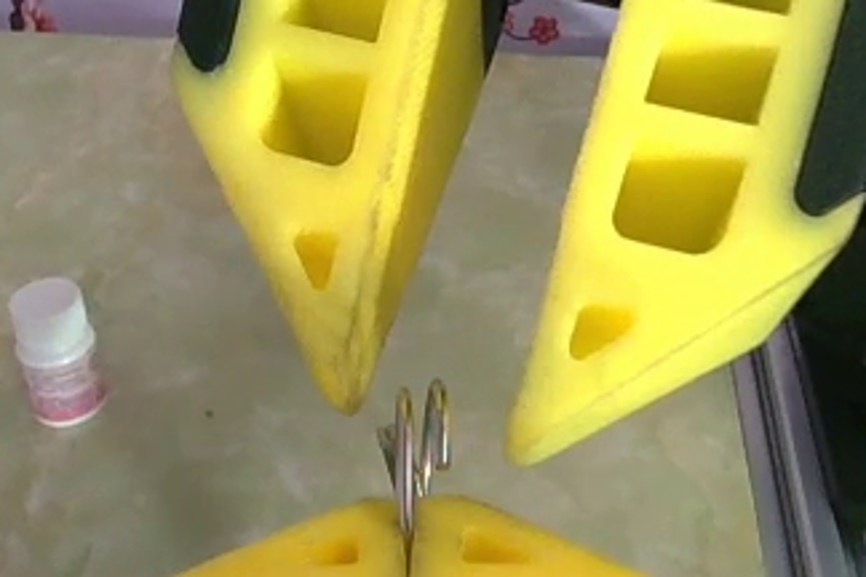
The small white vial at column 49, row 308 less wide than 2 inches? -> Yep.
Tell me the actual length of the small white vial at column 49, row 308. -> I'd say 2.2 inches.
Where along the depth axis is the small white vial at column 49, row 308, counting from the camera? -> The depth is 14.8 inches.
